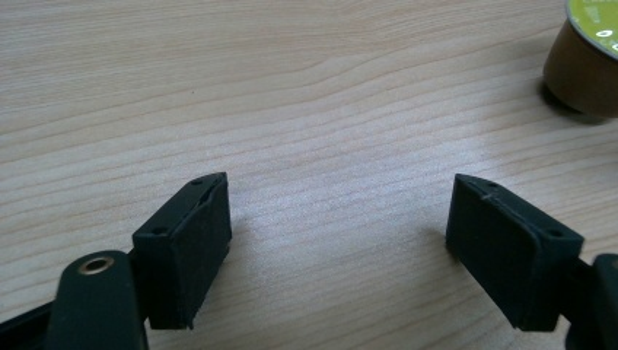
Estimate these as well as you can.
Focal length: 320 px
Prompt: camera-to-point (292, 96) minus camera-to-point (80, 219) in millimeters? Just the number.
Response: 27

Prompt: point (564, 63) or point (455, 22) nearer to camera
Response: point (564, 63)

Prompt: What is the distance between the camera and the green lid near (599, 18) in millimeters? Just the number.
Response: 104

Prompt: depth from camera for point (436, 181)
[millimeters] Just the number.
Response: 117

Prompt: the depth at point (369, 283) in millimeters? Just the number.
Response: 100

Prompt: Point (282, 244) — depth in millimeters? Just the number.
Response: 106

